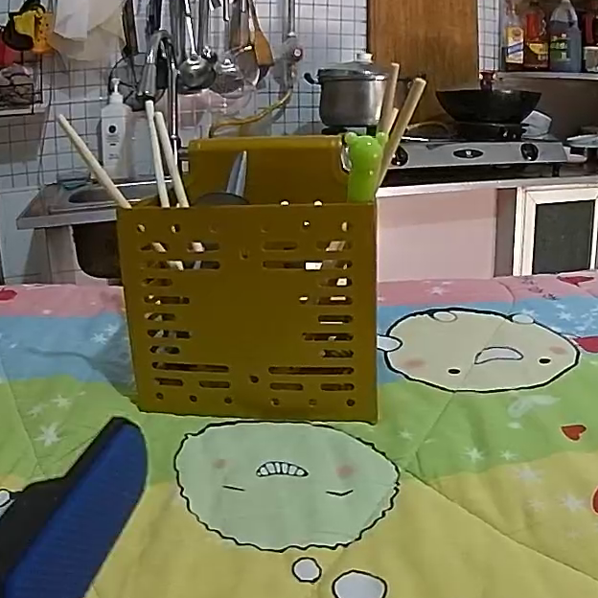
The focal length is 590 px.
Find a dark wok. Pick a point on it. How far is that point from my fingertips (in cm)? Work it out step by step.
Where the fingertips would meet: at (390, 407), depth ≈ 12.9 cm
Dark wok: at (503, 106), depth ≈ 163.7 cm
Ahead = object depth - fingertip depth = 163.7 - 12.9 = 150.8 cm
Right of the fingertips ≈ 33.7 cm
Down from the fingertips ≈ -43.1 cm
Straight-line distance = √(ahead² + right² + down²) = √(150.8² + 33.7² + (-43.1)²) = 160.4 cm
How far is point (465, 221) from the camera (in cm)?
153.3
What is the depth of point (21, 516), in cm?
7.1
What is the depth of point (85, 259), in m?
1.189
